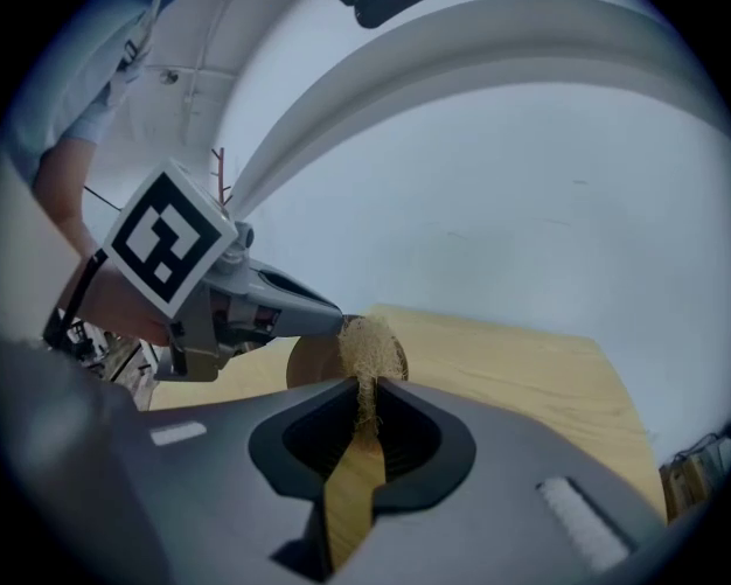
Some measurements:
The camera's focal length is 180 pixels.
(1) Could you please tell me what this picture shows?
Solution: A gripper holds a tan, fibrous object by a round brown item on a wooden surface, while a person on the left holds a second gripper with a black and white marker on it.
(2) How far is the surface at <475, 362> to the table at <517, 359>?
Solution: 7.3 centimeters
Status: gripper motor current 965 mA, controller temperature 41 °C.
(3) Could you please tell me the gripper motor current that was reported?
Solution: 965 mA
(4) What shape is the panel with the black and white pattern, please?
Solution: Square, tilted like a diamond.
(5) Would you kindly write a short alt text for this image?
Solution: Fisheye view of two grippers working over a light wooden surface.
